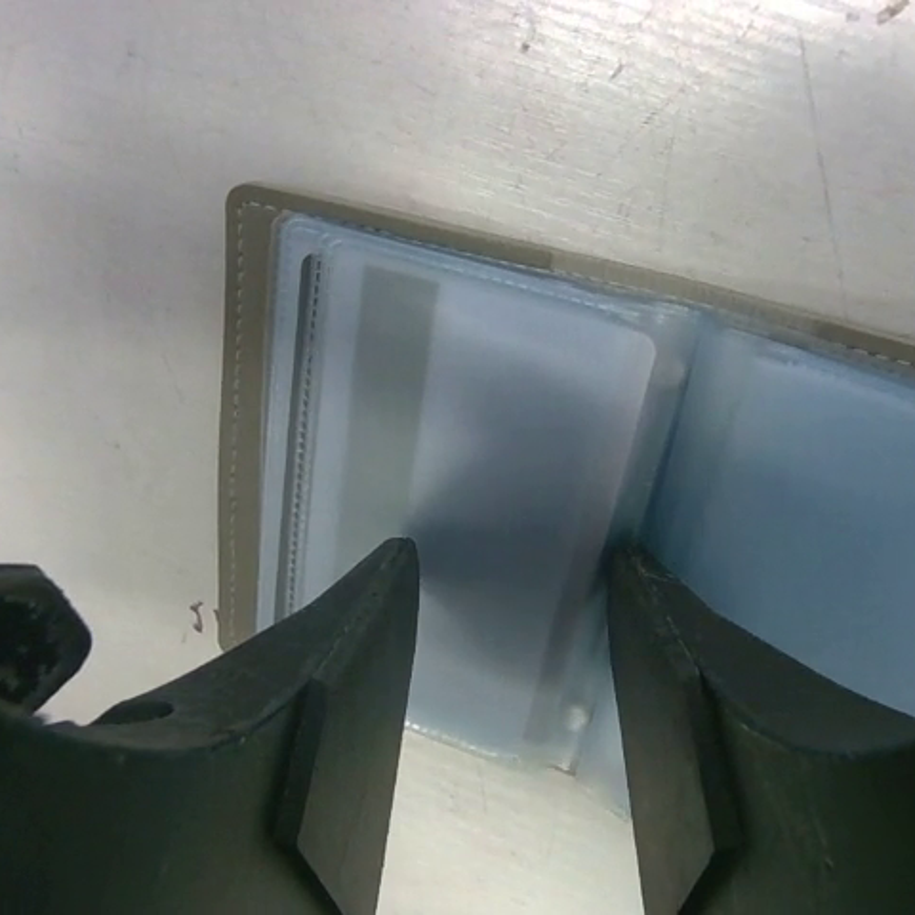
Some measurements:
> Please estimate the fingertips' distance from the wallet at (511, 401). Report lengths in centimeters.
I'd put it at 3.0 centimetres.
